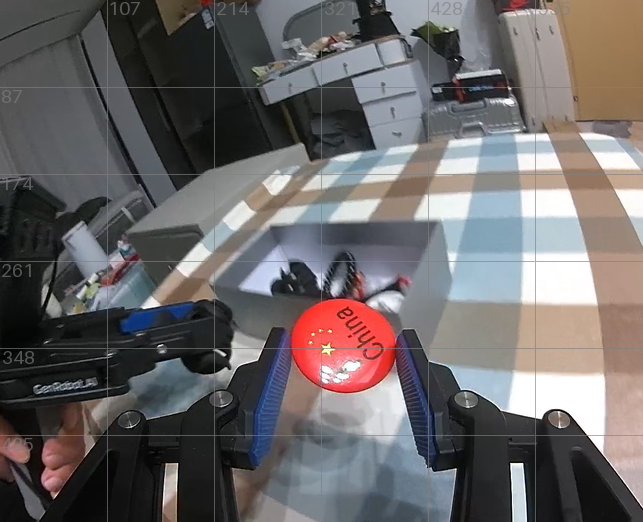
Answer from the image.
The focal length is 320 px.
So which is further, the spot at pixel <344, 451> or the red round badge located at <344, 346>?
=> the spot at pixel <344, 451>
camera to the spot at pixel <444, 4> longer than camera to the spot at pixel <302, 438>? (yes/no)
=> yes
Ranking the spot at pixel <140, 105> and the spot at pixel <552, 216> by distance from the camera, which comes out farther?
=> the spot at pixel <140, 105>
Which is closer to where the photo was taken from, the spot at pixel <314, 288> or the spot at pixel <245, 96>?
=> the spot at pixel <314, 288>
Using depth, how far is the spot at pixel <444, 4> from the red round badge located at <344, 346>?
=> 218.6 cm
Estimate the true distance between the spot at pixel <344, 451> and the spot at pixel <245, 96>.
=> 212.9 cm
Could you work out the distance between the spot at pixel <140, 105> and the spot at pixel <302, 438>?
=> 313.6 cm
